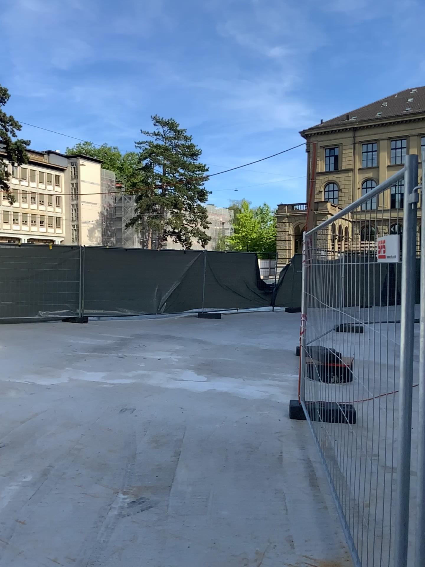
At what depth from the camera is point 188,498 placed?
3.23m

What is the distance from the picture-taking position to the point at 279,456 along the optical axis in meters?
3.95

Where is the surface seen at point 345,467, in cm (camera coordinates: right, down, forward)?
(105, 149, 369)

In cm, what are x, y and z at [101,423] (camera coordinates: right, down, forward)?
(-108, 143, 461)

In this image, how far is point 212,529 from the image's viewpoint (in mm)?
2871

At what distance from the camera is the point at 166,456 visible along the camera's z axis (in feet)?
12.9

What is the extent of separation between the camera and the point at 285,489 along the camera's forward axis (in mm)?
3367

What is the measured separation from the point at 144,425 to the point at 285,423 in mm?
1432

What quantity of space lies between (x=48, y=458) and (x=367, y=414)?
2526 mm

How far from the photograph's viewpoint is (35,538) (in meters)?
2.74

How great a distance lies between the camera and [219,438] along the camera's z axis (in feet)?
14.3

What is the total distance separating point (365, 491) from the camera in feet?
10.6

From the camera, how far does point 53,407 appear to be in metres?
4.97

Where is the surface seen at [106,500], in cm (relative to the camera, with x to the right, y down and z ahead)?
(-71, 151, 318)
